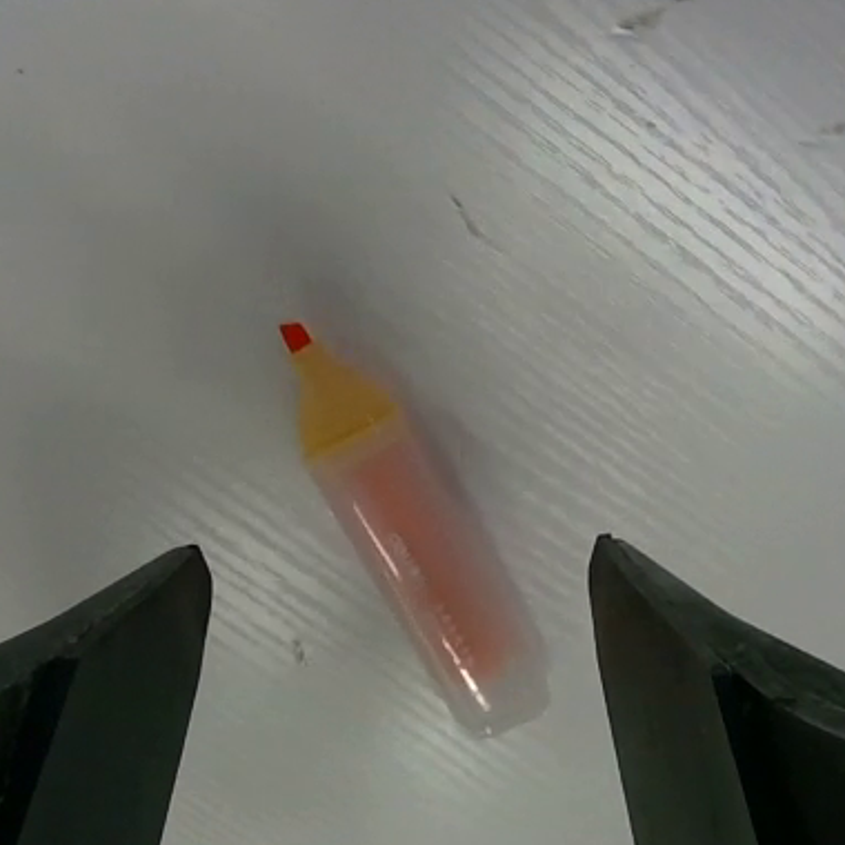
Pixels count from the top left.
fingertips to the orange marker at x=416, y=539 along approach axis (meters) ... 0.029
